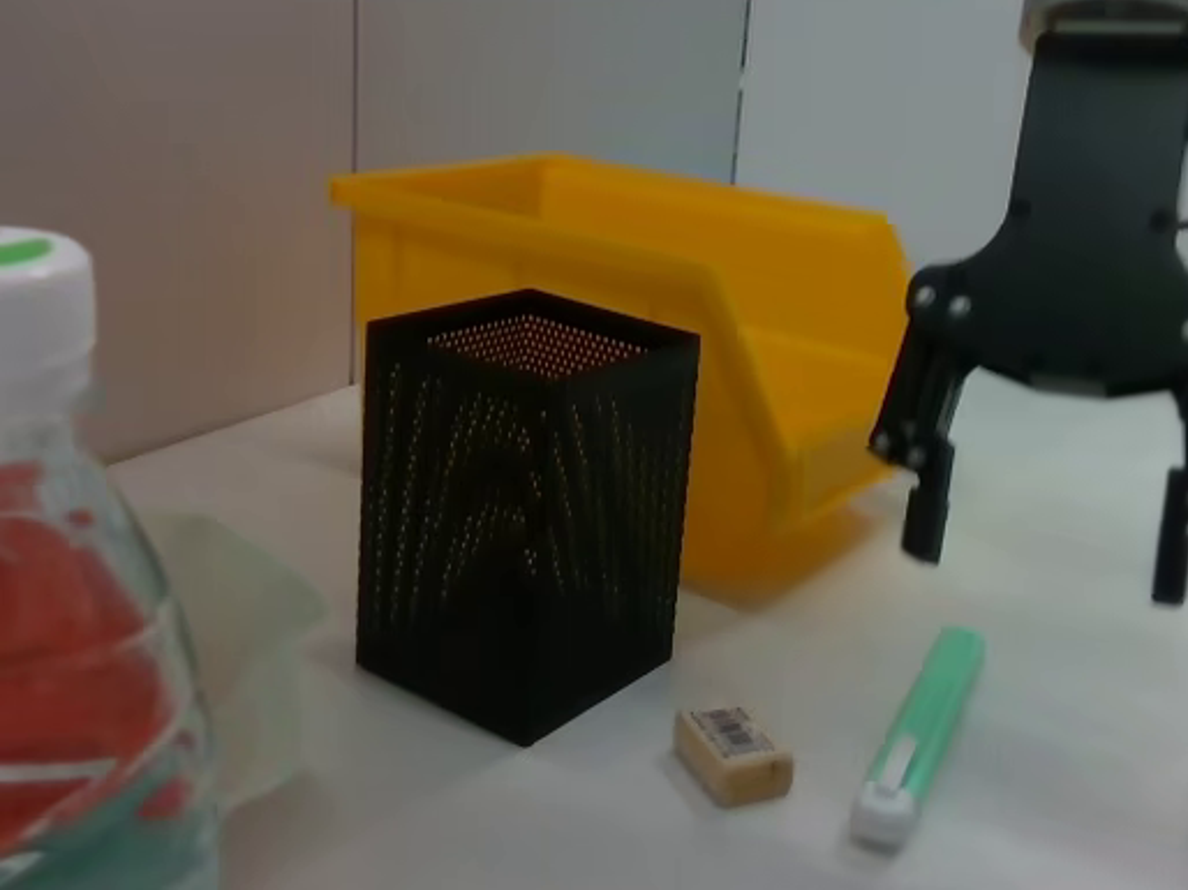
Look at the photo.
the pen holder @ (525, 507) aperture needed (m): 0.097
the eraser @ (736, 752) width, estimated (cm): 2.3
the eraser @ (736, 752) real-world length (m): 0.035
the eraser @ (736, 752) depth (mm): 385
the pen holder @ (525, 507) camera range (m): 0.383
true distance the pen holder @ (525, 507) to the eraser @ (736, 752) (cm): 8.8
